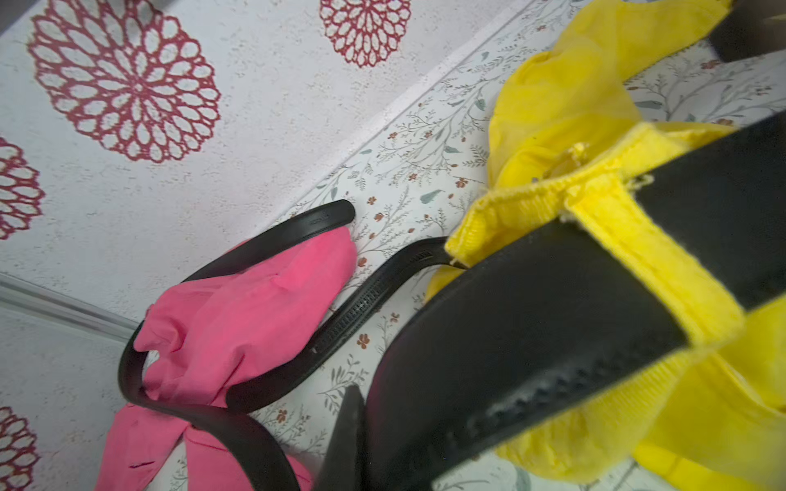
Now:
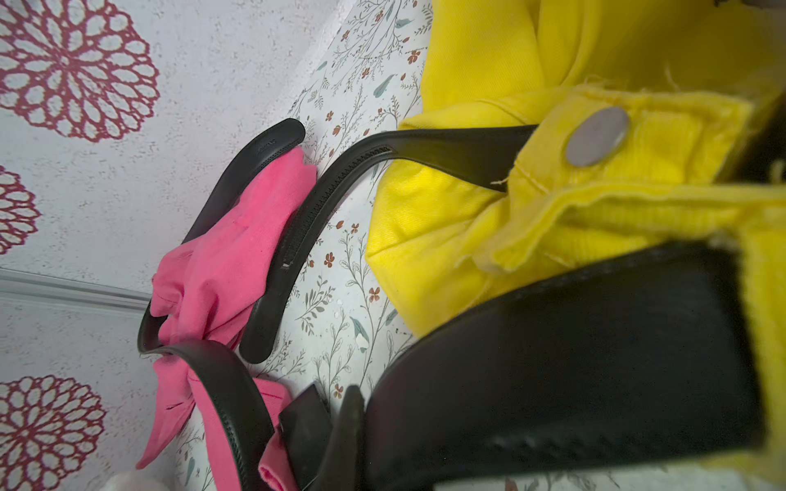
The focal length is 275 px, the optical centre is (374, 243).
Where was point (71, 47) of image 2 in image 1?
[149, 79]
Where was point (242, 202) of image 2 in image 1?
[281, 262]
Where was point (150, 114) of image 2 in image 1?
[197, 149]
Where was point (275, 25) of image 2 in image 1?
[334, 108]
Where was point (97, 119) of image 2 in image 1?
[145, 141]
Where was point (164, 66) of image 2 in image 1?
[227, 114]
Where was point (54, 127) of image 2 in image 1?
[99, 138]
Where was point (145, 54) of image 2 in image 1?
[214, 101]
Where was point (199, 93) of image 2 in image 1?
[249, 143]
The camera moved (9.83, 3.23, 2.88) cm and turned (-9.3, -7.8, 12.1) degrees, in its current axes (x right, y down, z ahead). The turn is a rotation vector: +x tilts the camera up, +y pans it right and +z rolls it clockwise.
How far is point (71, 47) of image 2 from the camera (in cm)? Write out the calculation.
Match in image 1: (149, 79)
Lens distortion: small, but non-square pixels can throw off triangulation
Depth by eye ≈ 37.1 cm
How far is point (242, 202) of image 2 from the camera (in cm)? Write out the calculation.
Match in image 1: (281, 262)
Lens distortion: small
With the camera's turn undone = (281, 262) rotated by (9.3, 7.8, -12.1) degrees = (322, 232)
Shift in x = 322 − 242 = 80 px
Pixels from centre = 322 − 374 = -52 px
Depth = (focal length × move right − pixels from centre × move ahead) ÷ shift = (275 × 9.83 − (-52) × 2.88) ÷ 80 = (2703.25 − (-149.76)) ÷ 80 = 2853.01 ÷ 80 = 35.7 cm
